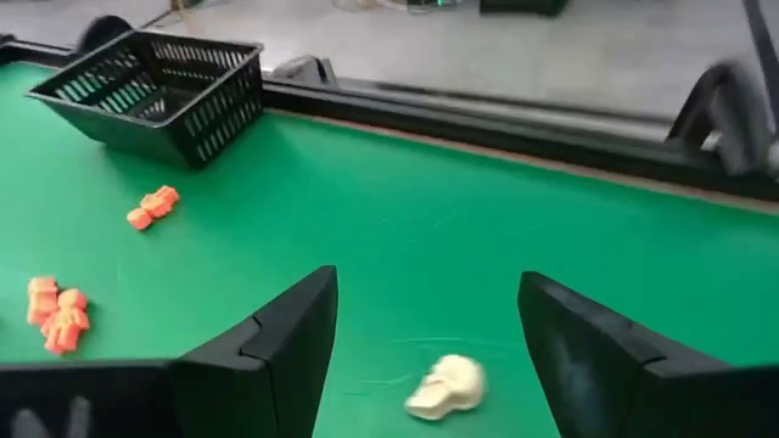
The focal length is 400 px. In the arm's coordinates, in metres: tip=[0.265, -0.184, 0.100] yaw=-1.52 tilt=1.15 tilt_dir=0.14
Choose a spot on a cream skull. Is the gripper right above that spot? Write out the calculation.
Cream skull: at (447, 388)
Spot straight below the gripper: (452, 392)
Error right in the image ≈ -0.002 m
Error up in the image ≈ 0.001 m
Image right, in the arm's axes = (cos(yaw), sin(yaw)) = (cos(-1.52), sin(-1.52)) = (0.051, -0.999)
Image up, in the arm's axes = (-sin(yaw), cos(yaw)) = (0.999, 0.051)
Move = error right * image right + error up * image up = -0.002 * (0.051, -0.999) + 0.001 * (0.999, 0.051) = (0.001, 0.002) m
New position = tip + move = (0.265, -0.184) + (0.001, 0.002) = (0.266, -0.182) m
Distance to move = sqrt(0.001^2 + 0.002^2) = 0.002 m
Lined up (within 0.02 m)? 0.002 < 0.02, so yes
